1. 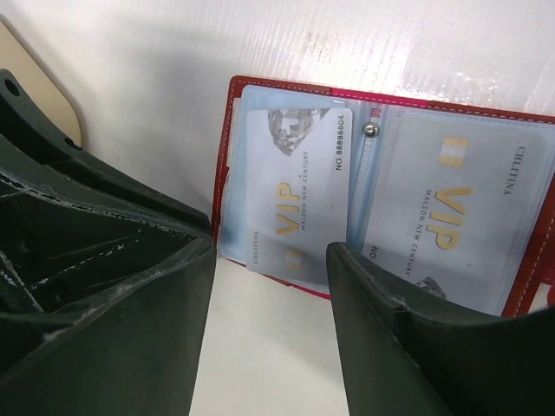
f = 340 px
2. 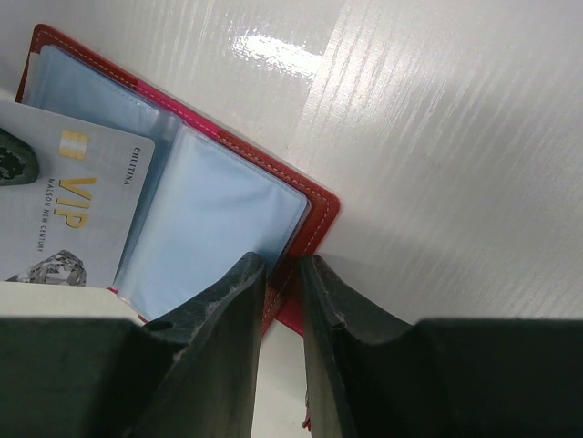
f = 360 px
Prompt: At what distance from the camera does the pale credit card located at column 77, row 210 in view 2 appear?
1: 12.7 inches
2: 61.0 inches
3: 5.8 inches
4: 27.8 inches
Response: 3: 5.8 inches

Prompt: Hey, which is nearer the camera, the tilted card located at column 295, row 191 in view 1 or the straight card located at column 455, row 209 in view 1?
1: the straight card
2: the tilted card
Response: 1: the straight card

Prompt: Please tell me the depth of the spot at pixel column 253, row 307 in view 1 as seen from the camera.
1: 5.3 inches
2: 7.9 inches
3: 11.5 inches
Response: 2: 7.9 inches

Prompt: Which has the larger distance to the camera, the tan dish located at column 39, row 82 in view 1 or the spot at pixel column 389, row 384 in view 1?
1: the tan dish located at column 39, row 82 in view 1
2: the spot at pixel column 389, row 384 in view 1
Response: 1: the tan dish located at column 39, row 82 in view 1

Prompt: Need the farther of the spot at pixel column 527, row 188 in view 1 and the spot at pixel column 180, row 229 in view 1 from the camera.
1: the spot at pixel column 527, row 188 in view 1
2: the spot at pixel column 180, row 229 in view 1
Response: 2: the spot at pixel column 180, row 229 in view 1

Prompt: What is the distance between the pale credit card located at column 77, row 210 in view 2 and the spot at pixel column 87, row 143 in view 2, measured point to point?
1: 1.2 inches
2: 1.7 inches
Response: 1: 1.2 inches

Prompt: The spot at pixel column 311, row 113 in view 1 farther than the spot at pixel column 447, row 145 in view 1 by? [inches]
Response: 0.9 inches.

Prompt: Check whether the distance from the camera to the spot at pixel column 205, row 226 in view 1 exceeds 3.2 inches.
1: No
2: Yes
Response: 2: Yes

